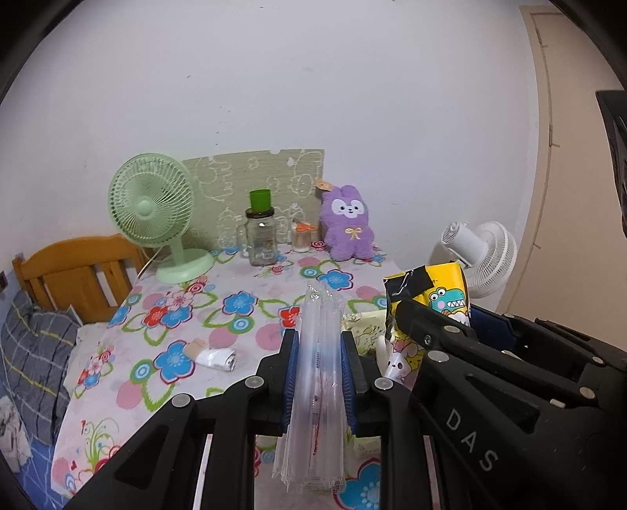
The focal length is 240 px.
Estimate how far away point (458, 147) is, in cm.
66.5
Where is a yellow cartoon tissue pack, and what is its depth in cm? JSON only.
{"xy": [438, 287], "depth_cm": 12.3}
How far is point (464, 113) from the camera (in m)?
0.598
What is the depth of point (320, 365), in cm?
10.3
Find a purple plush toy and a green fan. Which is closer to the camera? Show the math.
Purple plush toy: at (349, 236), depth ≈ 60.9 cm
Green fan: at (151, 193), depth ≈ 37.7 cm
Compare the depths: 37.7 < 60.9
Answer: green fan
